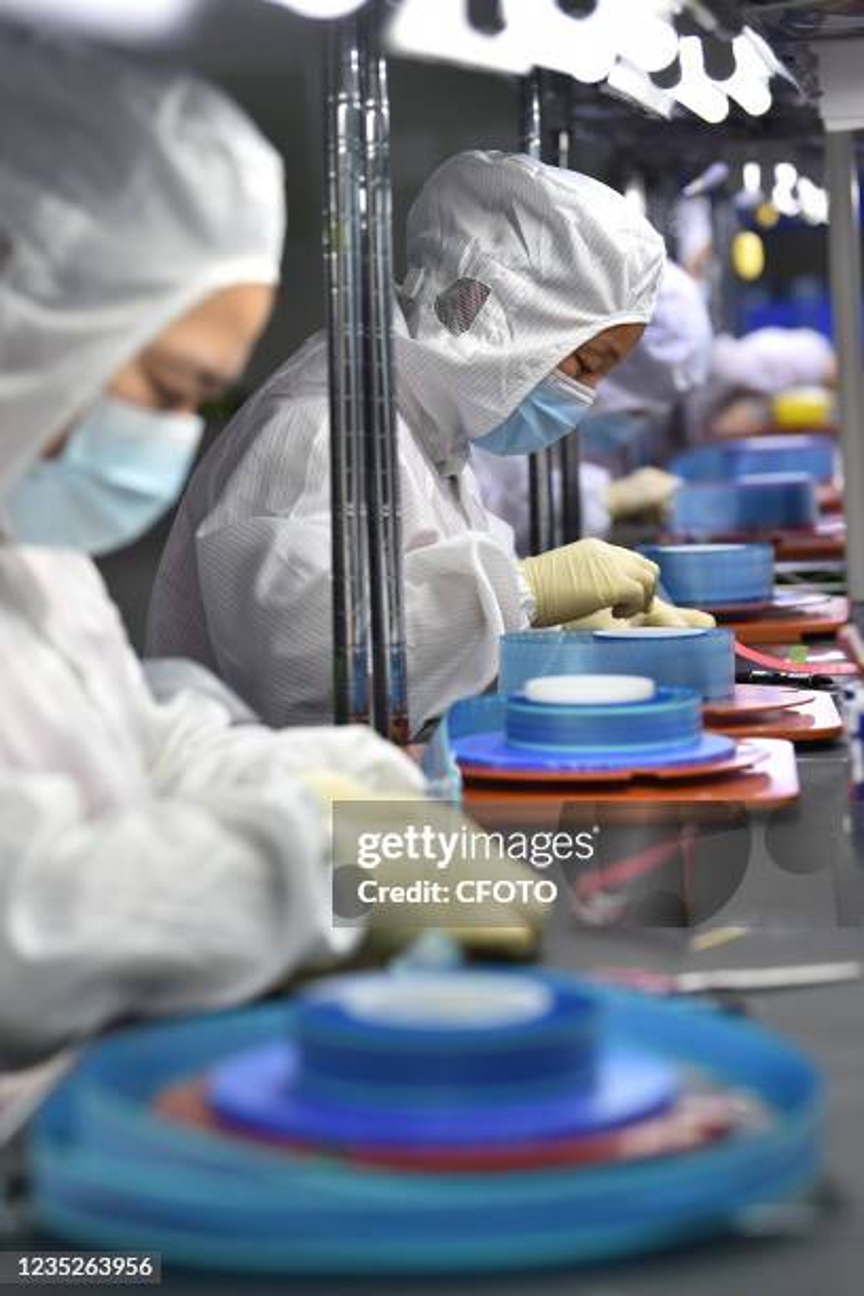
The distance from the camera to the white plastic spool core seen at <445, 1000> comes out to 192 cm.
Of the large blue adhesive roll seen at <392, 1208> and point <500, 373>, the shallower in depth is the large blue adhesive roll seen at <392, 1208>.
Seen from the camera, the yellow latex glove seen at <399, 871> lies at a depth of 230 cm.
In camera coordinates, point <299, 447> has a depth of 328 cm.
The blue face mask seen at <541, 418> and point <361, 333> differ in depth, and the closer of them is point <361, 333>.
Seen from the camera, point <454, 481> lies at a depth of 362 cm.
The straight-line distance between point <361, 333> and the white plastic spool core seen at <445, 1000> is 104 cm.
